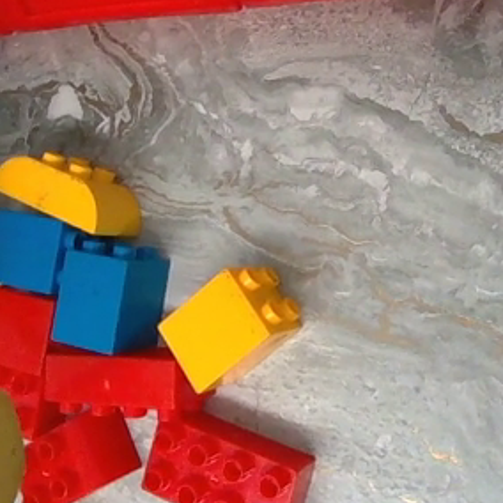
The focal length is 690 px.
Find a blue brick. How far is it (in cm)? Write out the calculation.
Location: (112, 282)
Edge pixels: (101, 353), (120, 243)
Apparent size = √((120 − 101)² + (353 − 243)²) = 112 px
True size ≈ 4.5 cm
Distance from the camera = focal length × true size / apparent size = 690 × 4.5 / 112 = 27.7 cm
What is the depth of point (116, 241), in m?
0.310
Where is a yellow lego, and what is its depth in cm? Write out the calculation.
Location: (73, 192)
Edge pixels: (5, 161), (140, 219)
Apparent size = √((140 − 5)² + (219 − 161)²) = 147 px
True size ≈ 6.5 cm
Distance from the camera = focal length × true size / apparent size = 690 × 6.5 / 147 = 30.5 cm
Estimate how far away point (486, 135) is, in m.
0.273
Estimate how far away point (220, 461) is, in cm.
27.0
